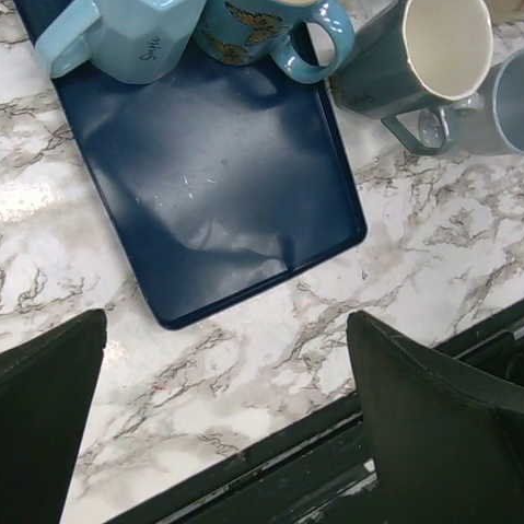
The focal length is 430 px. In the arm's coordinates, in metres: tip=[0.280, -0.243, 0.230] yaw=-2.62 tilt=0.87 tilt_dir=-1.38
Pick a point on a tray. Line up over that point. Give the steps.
Tray: at (217, 162)
Spot straight below the gripper: (142, 274)
Gap right in the image ≈ 0.064 m
Gap up in the image ≈ 0.093 m
Image right, in the arm's axes = (cos(yaw), sin(yaw)) = (cos(-2.62), sin(-2.62)) = (-0.867, -0.498)
Image up, in the arm's axes = (-sin(yaw), cos(yaw)) = (0.498, -0.867)
Move = gap right · image right + gap up · image up = 0.064 · (-0.867, -0.498) + 0.093 · (0.498, -0.867) = (-0.009, -0.113) m
Target = tip + move = (0.280, -0.243) + (-0.009, -0.113) = (0.271, -0.356) m
Distance to move = √((-0.009)² + (-0.113)²) = 0.113 m
Lined up before moving (within 0.02 m)? 0.113 ≥ 0.02, so no
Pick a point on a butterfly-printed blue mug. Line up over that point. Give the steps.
Butterfly-printed blue mug: at (239, 31)
Spot straight below the gripper: (142, 274)
Gap right in the image ≈ 0.060 m
Gap up in the image ≈ 0.172 m
Image right, in the arm's axes = (cos(yaw), sin(yaw)) = (cos(-2.62), sin(-2.62)) = (-0.867, -0.498)
Image up, in the arm's axes = (-sin(yaw), cos(yaw)) = (0.498, -0.867)
Move = gap right · image right + gap up · image up = 0.060 · (-0.867, -0.498) + 0.172 · (0.498, -0.867) = (0.034, -0.179) m
Target = tip + move = (0.280, -0.243) + (0.034, -0.179) = (0.314, -0.422) m
Distance to move = √(0.034² + (-0.179)²) = 0.182 m
Lined up before moving (within 0.02 m)? 0.182 ≥ 0.02, so no
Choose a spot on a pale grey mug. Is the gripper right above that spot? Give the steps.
Pale grey mug: at (511, 114)
Spot straight below the gripper: (142, 274)
Gap right in the image ≈ 0.333 m
Gap up in the image ≈ 0.144 m
Image right, in the arm's axes = (cos(yaw), sin(yaw)) = (cos(-2.62), sin(-2.62)) = (-0.867, -0.498)
Image up, in the arm's axes = (-sin(yaw), cos(yaw)) = (0.498, -0.867)
Move = gap right · image right + gap up · image up = 0.333 · (-0.867, -0.498) + 0.144 · (0.498, -0.867) = (-0.217, -0.291) m
Target = tip + move = (0.280, -0.243) + (-0.217, -0.291) = (0.063, -0.534) m
Distance to move = √((-0.217)² + (-0.291)²) = 0.363 m
Lined up (within 0.02 m)? 0.363 ≥ 0.02, so no
